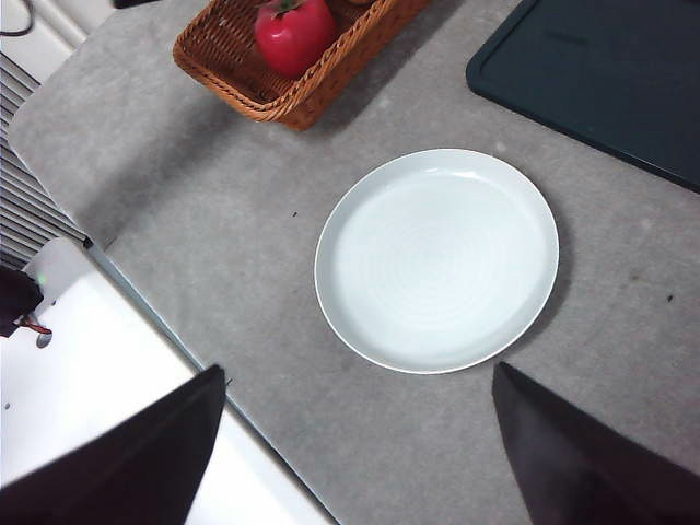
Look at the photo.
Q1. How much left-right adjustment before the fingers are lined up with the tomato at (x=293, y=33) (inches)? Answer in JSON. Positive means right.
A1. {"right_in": -2.3}

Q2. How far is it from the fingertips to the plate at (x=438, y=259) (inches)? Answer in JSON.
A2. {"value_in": 10.5}

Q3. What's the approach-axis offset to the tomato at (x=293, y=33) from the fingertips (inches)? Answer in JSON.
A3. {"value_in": 15.3}

